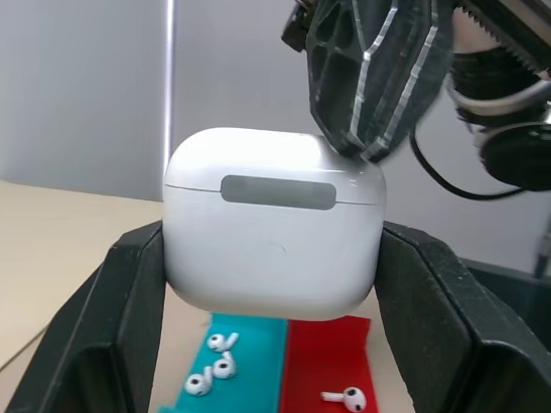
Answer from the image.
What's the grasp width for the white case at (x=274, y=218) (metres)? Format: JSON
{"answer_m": 0.049}
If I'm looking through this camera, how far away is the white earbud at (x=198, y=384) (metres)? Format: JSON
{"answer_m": 0.312}
